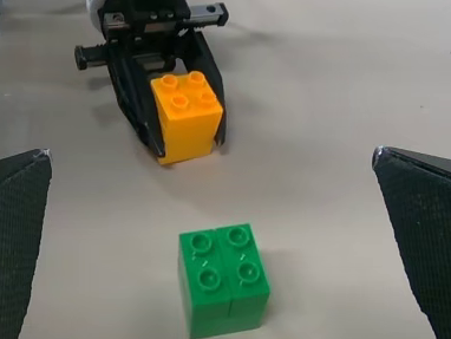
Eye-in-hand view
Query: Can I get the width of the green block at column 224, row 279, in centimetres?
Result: 3.2
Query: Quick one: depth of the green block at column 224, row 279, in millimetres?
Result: 181
